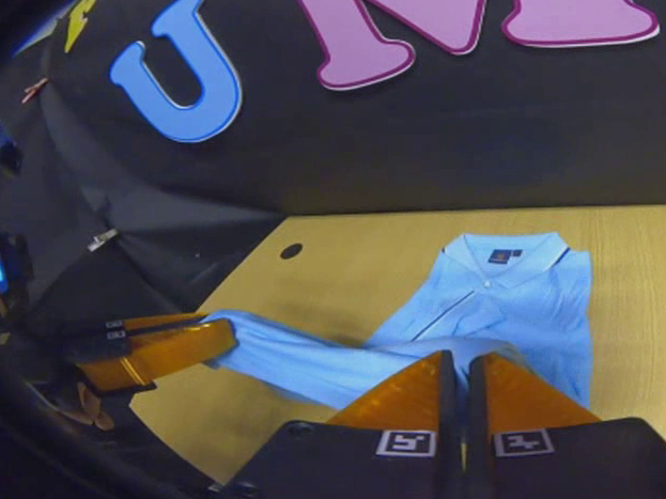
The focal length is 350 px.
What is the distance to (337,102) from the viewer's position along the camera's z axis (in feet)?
1.362

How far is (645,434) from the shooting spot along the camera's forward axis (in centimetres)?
4.6

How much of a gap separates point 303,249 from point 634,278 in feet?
1.946

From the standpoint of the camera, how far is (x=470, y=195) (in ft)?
1.621

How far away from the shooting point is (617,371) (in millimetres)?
231

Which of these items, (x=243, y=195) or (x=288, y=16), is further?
(x=243, y=195)

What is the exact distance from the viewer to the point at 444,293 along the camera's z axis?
1.406 ft

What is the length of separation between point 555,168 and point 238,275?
67.4 cm

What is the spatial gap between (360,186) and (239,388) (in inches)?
16.93

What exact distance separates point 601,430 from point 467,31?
368 millimetres

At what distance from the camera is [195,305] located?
3.623ft

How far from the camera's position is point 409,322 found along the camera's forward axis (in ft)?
1.398

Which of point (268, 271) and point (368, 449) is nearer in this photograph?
point (368, 449)

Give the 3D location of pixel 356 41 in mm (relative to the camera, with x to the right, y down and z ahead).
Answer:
(5, -260, 319)

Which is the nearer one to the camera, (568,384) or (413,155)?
(568,384)

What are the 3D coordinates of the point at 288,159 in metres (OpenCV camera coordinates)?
(-0.086, -0.172, 0.582)

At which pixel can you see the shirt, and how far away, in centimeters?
(521,297), 36.0 centimeters

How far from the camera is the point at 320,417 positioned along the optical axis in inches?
15.11
